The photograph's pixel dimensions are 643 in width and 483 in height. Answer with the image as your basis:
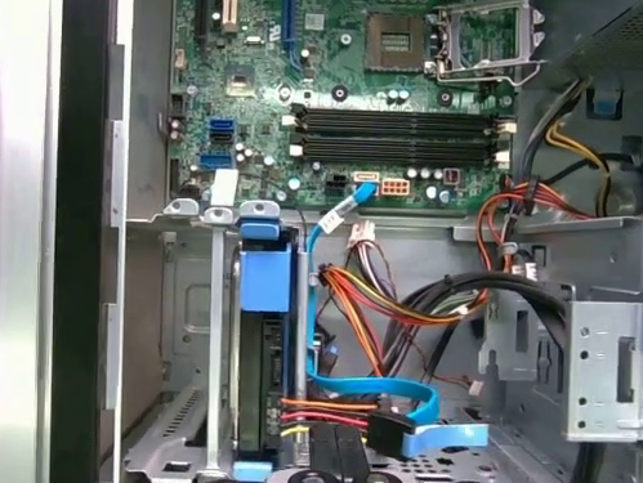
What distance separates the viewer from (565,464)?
287mm

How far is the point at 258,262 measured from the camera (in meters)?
0.222

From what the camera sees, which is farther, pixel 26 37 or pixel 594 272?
pixel 26 37

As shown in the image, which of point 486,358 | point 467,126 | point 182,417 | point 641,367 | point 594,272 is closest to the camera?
point 641,367

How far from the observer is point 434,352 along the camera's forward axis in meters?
0.373

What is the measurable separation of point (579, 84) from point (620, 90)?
0.049 metres

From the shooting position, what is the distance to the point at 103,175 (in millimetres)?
204

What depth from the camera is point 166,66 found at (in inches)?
13.99

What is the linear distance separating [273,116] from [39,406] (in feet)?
0.916

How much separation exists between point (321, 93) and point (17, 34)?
0.769 feet

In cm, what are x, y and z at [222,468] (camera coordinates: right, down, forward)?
(-4.4, 10.1, 22.2)

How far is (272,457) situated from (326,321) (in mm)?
164

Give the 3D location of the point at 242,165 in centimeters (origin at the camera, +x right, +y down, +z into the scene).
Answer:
(-5.6, -5.4, 36.0)

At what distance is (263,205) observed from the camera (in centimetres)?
22.0

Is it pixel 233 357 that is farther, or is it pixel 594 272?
pixel 594 272

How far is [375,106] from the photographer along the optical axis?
1.200 ft

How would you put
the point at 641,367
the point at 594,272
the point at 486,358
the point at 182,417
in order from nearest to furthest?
the point at 641,367 → the point at 594,272 → the point at 182,417 → the point at 486,358

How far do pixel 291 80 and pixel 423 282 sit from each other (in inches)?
6.87

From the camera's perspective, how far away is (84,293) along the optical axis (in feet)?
0.663

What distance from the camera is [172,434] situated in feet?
0.864

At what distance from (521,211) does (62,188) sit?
283 mm

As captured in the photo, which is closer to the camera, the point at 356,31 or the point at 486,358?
the point at 486,358

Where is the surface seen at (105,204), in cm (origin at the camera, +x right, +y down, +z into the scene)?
(-8.9, -1.5, 20.5)
